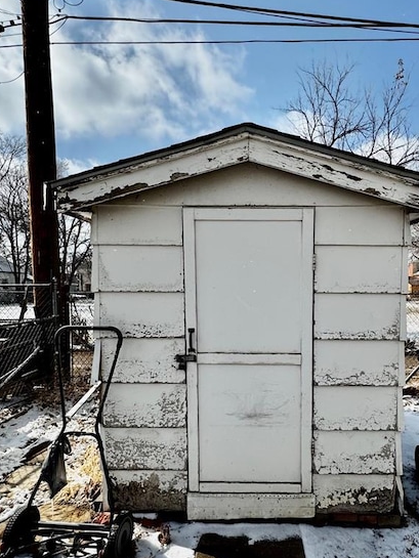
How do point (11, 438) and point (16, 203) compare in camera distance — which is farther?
point (16, 203)

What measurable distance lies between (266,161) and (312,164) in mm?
312

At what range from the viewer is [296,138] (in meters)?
2.63

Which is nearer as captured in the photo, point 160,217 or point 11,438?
point 160,217

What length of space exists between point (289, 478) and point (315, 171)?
2.22 m

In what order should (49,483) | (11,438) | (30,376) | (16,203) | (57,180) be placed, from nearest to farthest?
1. (49,483)
2. (57,180)
3. (11,438)
4. (30,376)
5. (16,203)

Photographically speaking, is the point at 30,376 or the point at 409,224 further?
the point at 30,376

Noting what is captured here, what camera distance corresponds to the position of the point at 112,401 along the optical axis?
290cm

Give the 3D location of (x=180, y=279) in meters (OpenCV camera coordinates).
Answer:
(-0.20, 0.01, 2.84)

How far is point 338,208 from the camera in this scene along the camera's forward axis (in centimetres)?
270

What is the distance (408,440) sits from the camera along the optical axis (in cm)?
401

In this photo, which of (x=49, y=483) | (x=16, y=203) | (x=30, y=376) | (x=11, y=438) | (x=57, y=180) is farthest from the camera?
(x=16, y=203)

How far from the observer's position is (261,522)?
2698 millimetres

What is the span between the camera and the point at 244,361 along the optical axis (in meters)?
2.78

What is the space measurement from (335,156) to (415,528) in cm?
274

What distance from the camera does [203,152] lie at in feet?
8.94

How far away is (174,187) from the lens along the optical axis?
2865 mm

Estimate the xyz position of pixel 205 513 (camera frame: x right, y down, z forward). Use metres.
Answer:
(-0.03, 1.76, 2.75)

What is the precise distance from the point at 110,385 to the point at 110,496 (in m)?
0.84

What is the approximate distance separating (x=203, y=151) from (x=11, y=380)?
4.69 metres

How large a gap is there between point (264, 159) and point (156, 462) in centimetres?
234

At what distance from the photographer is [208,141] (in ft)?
8.85

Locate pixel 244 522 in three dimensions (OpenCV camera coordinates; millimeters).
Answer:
(264, 1830, 2715)
